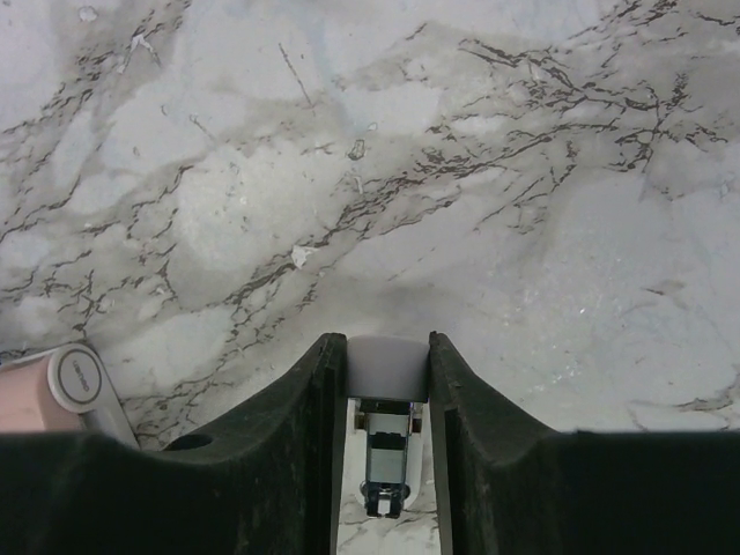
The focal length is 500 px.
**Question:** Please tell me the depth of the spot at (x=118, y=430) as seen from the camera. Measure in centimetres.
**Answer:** 20.3 cm

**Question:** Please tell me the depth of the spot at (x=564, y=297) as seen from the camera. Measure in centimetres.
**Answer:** 18.4 cm

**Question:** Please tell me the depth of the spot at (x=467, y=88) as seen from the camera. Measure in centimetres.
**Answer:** 17.2 cm

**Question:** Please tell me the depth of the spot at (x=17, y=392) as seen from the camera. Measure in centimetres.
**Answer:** 17.7 cm

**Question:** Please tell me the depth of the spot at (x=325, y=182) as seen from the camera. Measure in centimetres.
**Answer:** 18.3 cm

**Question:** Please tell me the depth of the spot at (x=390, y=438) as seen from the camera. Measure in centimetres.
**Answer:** 15.6 cm

